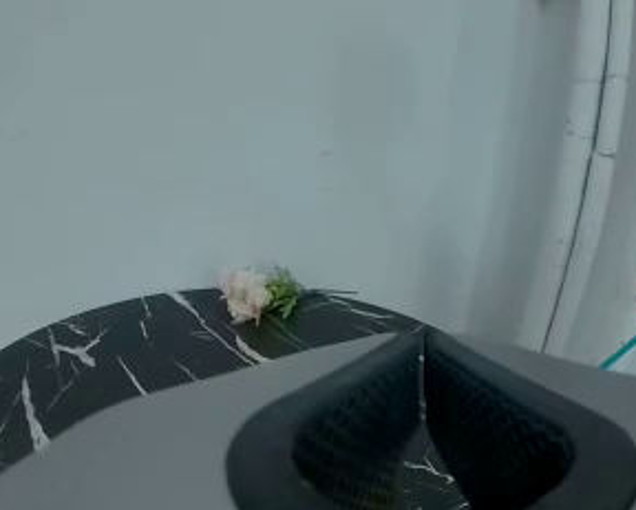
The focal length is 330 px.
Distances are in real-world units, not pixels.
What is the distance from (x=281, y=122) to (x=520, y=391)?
2.226ft

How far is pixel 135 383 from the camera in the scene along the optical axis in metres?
0.493

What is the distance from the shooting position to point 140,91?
56.6cm

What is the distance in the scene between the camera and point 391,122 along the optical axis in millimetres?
729

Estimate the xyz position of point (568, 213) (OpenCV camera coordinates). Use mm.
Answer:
(523, -68, 574)

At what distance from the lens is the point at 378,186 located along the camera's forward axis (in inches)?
30.92

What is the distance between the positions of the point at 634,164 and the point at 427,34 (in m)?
0.576

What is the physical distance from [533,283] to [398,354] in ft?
2.492

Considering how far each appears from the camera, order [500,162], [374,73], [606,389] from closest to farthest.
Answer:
1. [606,389]
2. [374,73]
3. [500,162]

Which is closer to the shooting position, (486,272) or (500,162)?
(500,162)

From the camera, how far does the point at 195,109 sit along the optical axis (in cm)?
60.7

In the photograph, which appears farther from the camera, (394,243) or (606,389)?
(394,243)

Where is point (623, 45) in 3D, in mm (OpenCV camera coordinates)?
(577, -391, 379)

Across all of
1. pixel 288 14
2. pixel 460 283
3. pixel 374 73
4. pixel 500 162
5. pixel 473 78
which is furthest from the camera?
pixel 460 283

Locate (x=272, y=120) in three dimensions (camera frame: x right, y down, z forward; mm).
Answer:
(-101, -266, 655)

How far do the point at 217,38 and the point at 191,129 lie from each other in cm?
17.8

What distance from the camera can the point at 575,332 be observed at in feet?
2.022

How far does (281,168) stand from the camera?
27.60 inches

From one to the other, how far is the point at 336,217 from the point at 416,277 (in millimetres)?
314

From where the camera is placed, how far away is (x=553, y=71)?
73.3cm

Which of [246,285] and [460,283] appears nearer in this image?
[246,285]

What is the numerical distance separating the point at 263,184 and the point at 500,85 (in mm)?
717

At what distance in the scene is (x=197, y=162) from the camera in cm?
64.9
